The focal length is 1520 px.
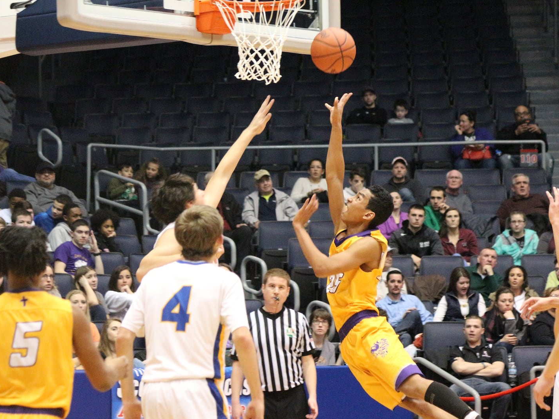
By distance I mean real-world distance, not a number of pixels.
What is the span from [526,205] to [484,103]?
6.65 m

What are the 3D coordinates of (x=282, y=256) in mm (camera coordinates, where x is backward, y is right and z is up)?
(-18318, 38, -571)

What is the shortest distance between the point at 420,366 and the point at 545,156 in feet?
28.1

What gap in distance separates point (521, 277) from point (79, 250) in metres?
4.83

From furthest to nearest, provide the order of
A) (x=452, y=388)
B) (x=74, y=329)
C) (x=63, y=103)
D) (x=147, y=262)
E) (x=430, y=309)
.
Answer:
1. (x=63, y=103)
2. (x=430, y=309)
3. (x=452, y=388)
4. (x=147, y=262)
5. (x=74, y=329)

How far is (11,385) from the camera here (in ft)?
19.0

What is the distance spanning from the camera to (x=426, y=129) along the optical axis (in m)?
24.4

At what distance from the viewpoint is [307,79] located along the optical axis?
2916cm

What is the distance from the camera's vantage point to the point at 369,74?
28.6 meters

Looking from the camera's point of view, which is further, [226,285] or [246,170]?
[246,170]

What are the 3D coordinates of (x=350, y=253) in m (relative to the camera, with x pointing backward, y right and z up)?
(-9.09, 0.43, -0.26)

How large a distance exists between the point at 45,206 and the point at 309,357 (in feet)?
26.2

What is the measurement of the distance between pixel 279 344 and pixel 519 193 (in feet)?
29.1

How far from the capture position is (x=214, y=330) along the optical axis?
657 cm

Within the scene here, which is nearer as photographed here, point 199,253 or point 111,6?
point 199,253

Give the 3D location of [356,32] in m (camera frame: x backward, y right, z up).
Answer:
(-30.64, 1.56, 3.56)

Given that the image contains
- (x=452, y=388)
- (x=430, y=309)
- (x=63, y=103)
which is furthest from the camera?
(x=63, y=103)

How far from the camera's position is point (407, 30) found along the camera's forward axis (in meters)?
30.7

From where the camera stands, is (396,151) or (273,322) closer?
(273,322)

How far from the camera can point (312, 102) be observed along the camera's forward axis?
2708 cm

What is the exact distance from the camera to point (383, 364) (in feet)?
29.7

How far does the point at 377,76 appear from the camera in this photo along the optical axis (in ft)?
93.9

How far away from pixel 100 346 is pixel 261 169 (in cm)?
900
